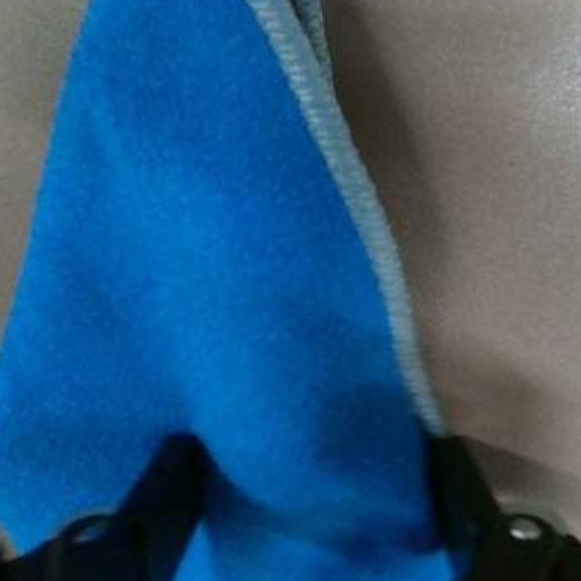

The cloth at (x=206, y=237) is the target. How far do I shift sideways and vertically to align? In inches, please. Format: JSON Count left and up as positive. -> {"left_in": 0.8, "up_in": 2.4}
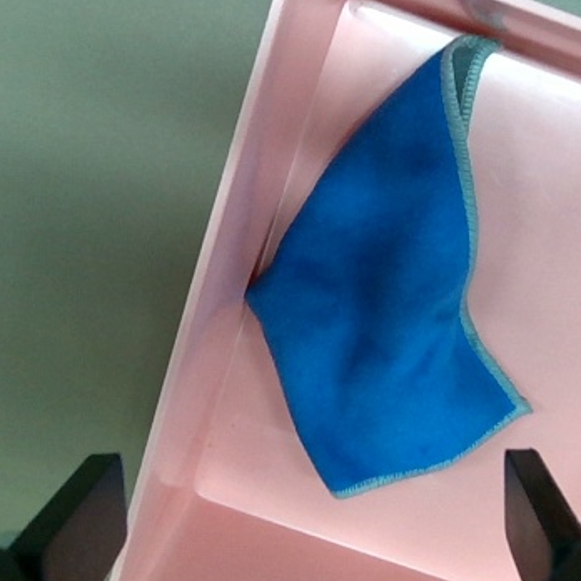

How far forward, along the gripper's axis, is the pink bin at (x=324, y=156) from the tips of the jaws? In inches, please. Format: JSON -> {"estimate_in": 6.7}
